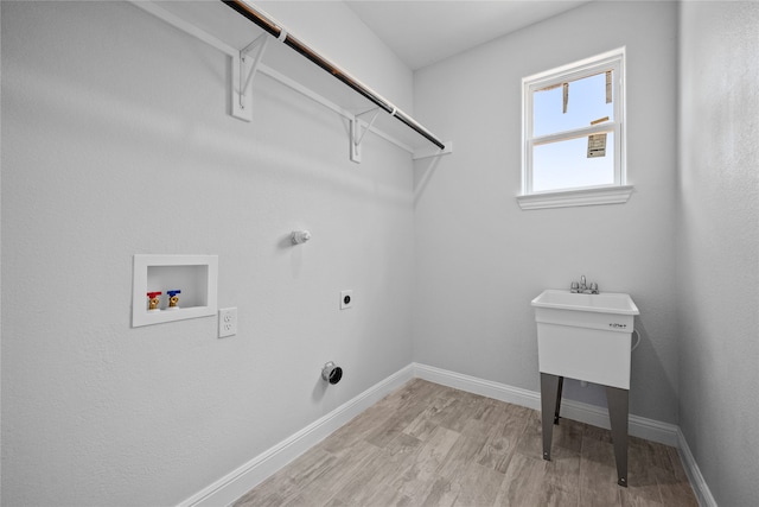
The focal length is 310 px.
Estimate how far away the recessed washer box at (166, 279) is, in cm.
118.5
